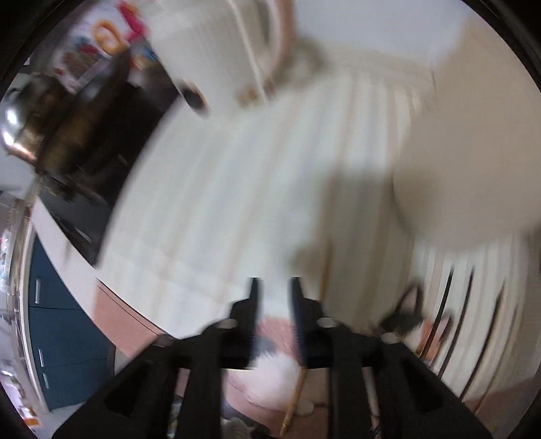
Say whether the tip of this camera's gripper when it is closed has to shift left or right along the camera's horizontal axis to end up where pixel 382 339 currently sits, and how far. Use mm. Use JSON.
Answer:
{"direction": "right", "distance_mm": 46}

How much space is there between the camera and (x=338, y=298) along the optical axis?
20.5 cm

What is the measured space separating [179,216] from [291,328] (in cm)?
20.0

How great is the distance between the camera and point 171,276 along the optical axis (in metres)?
0.242

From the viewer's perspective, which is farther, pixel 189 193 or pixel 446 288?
pixel 189 193

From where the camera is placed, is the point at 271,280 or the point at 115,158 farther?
the point at 115,158

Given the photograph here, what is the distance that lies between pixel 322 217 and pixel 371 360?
179mm

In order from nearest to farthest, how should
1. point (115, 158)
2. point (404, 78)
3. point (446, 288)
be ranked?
point (446, 288), point (404, 78), point (115, 158)

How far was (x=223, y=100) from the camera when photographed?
25.3 cm

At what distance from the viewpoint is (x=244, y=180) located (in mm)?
258

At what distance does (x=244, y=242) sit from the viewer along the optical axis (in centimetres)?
23.8

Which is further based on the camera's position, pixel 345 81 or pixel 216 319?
pixel 345 81

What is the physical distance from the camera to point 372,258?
21.0cm

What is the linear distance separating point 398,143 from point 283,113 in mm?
177

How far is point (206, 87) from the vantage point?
0.224 meters

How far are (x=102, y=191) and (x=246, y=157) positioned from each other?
12.25 inches

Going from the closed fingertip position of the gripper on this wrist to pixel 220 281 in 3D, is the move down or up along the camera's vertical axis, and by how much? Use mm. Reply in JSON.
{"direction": "down", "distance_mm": 26}

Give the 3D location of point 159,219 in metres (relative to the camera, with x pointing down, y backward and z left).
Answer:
(-0.014, -0.267, 0.162)

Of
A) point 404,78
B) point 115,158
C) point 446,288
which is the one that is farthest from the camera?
point 115,158

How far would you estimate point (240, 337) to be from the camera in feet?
0.255

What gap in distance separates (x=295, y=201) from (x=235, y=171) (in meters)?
0.090

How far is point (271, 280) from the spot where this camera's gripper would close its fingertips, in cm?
9.4

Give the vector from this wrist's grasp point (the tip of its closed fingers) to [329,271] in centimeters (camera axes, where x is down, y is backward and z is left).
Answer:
(1.1, -8.4, -6.2)

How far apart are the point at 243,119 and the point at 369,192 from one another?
0.702ft

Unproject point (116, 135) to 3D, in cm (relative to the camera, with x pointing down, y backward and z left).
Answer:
(-16.7, -26.1, 27.8)

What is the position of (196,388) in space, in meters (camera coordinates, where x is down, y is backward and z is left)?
(0.048, -0.046, 0.023)

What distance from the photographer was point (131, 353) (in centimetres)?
22.3
